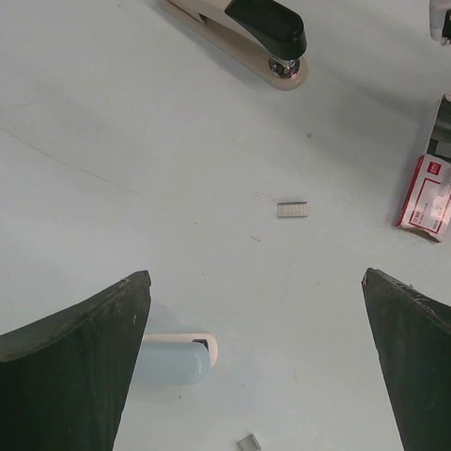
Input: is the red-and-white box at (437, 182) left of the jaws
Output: no
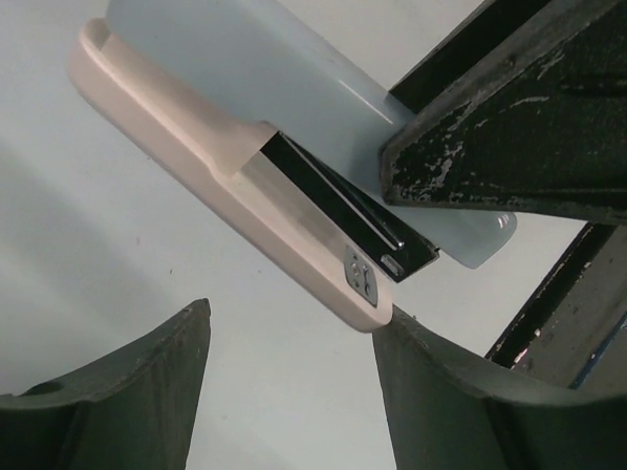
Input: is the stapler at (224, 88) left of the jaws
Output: yes
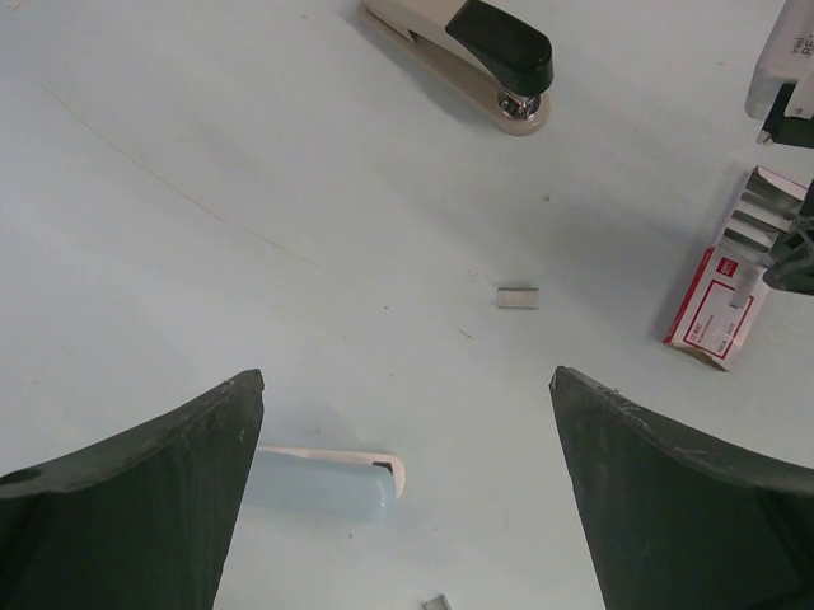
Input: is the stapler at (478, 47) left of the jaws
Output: no
